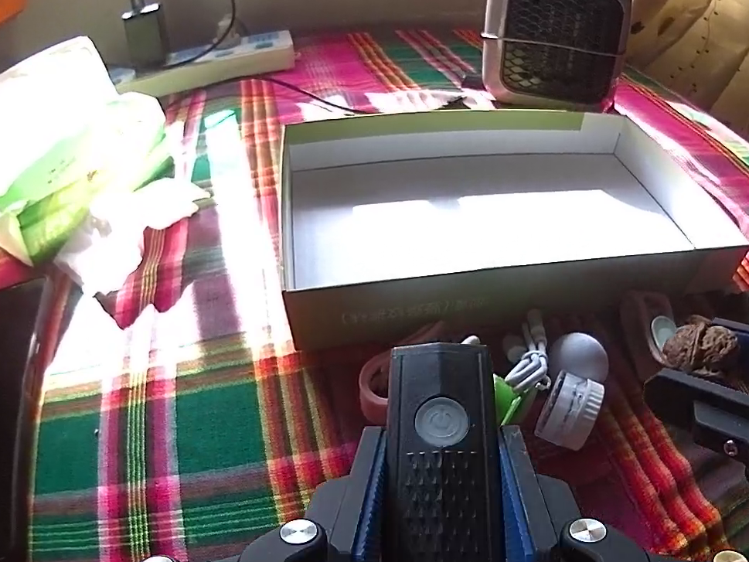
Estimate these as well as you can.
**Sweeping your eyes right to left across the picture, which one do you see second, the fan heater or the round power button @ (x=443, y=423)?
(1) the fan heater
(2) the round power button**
2

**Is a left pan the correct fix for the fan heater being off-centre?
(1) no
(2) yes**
1

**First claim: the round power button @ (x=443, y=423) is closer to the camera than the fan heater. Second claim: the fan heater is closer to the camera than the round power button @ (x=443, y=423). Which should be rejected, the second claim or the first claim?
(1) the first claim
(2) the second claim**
2

